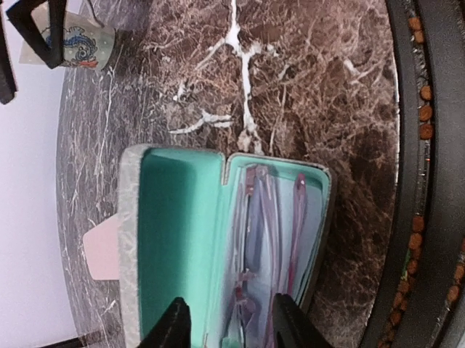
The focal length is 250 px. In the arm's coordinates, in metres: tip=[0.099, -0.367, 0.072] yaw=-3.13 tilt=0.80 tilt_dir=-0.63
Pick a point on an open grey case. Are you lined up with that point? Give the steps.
Open grey case: pixel (129, 239)
Where the gripper would land if it went straight down: (287, 271)
Gap right in the image ≈ -0.044 m
Gap up in the image ≈ 0.027 m
Image right, in the arm's axes = (cos(yaw), sin(yaw)) = (cos(-3.13), sin(-3.13)) = (-1.000, -0.012)
Image up, in the arm's axes = (-sin(yaw), cos(yaw)) = (0.012, -1.000)
Move = gap right × image right + gap up × image up = -0.044 × (-1.000, -0.012) + 0.027 × (0.012, -1.000) = (0.044, -0.026) m
Goal = tip + move = (0.099, -0.367) + (0.044, -0.026) = (0.143, -0.393) m
Distance to move = √(0.044² + (-0.026)²) = 0.051 m
Lined up (within 0.02 m)? 0.051 ≥ 0.02, so no
